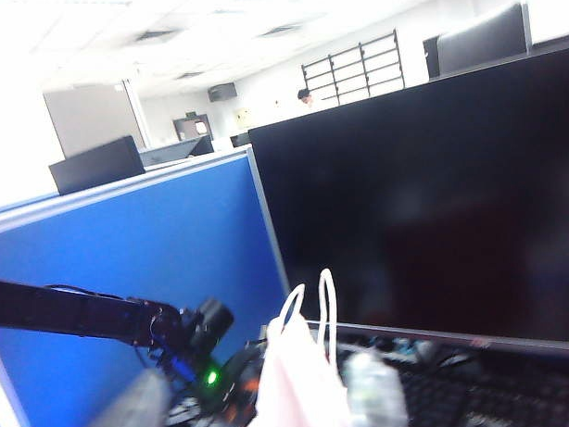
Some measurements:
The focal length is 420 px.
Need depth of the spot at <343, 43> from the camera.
Its depth is about 691.2 cm.
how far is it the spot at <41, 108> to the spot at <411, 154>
308.3 cm
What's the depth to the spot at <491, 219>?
I'd estimate 51.7 cm.
